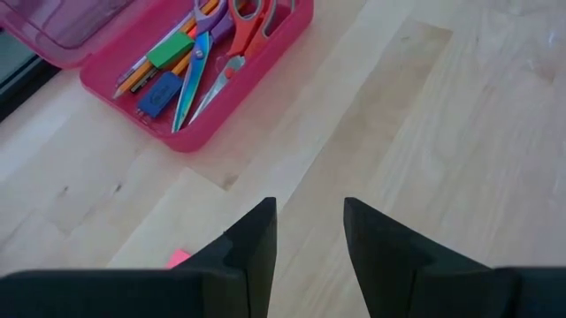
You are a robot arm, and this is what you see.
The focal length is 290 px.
- which is nearer, pixel (523,187) or pixel (38,202)
Tell me briefly.
- Looks like pixel (523,187).
- which is nearer, pixel (526,50) or pixel (79,258)
Tell me briefly.
- Looks like pixel (79,258).
- Tell me the distance between pixel (79,258) and pixel (304,160). Tell me briefly.
- About 19.8 centimetres.
- Distance of pixel (338,97) from the lens? Tell me briefly.
- 26.2 centimetres, roughly.
- Work out how far pixel (523,187) is from pixel (526,50). Tell me briefly.
- That's roughly 13.9 centimetres.
- Estimate the camera's range to pixel (480,126). Tell me briefly.
- Its depth is about 23.5 centimetres.
- need distance pixel (38,202) to pixel (338,97)
Tell me briefly.
- ~28.4 centimetres
